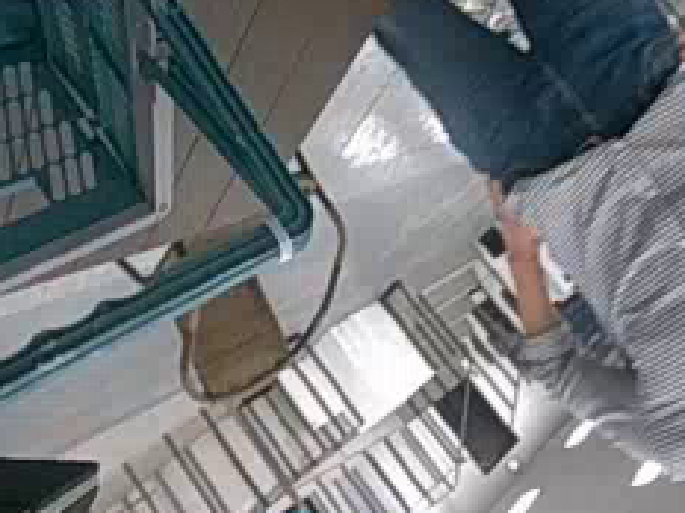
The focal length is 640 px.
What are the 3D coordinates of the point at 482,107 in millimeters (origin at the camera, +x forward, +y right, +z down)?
(1019, 229, -243)

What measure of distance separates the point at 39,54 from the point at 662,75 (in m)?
0.836

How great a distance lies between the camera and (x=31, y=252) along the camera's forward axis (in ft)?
1.201

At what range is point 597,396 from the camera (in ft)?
3.184

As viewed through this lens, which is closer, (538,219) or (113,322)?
(113,322)

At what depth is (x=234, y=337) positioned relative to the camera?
1920mm

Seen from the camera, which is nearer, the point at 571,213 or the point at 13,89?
the point at 13,89

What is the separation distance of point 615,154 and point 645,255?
6.01 inches

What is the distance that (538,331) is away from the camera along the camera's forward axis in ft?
3.440

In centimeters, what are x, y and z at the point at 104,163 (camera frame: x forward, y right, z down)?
(40.2, -14.2, -5.7)

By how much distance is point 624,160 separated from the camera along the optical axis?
2.905 ft

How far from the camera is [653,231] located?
86.0 centimetres

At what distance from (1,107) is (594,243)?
30.34 inches

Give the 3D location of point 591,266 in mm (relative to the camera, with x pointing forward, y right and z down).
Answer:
(927, 374, 16)

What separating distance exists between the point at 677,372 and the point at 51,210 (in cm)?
81.2

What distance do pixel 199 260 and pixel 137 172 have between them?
17.5cm

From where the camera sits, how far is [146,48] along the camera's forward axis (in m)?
0.281

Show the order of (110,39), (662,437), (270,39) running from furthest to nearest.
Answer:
(662,437)
(270,39)
(110,39)

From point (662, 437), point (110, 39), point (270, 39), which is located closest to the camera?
point (110, 39)

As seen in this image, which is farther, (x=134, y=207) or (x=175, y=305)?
(x=134, y=207)

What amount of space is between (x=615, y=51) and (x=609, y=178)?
19.5 cm

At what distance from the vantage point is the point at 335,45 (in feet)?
2.195

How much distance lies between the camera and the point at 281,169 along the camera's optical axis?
0.810 ft
